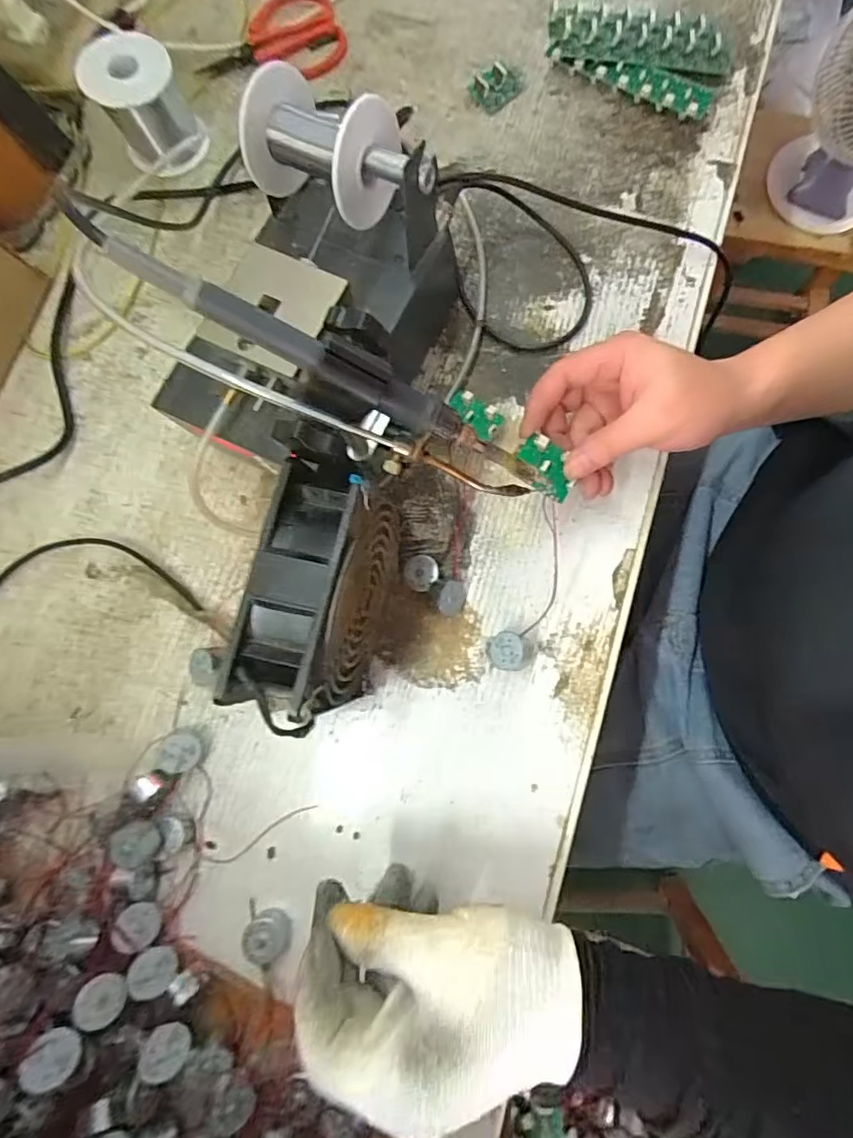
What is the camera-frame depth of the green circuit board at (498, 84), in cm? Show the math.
Opposite edges: (474, 106), (516, 70)
Physical size parallel to the image plane ≈ 4.5 cm
Size in pixels = √((516 - 474)² + (106 - 70)²) = 55 px
Focal length ≈ 550 px
Distance = focal length · physical size / size in pixels = 550 · 4.5 / 55 = 45.0 cm
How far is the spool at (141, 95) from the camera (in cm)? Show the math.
Opposite edges: (96, 36), (195, 168)
Physical size parallel to the image plane ≈ 12.5 cm
Size in pixels = √((195 - 96)² + (168 - 36)²) = 165 px
Distance = focal length · physical size / size in pixels = 550 · 12.5 / 165 = 41.7 cm
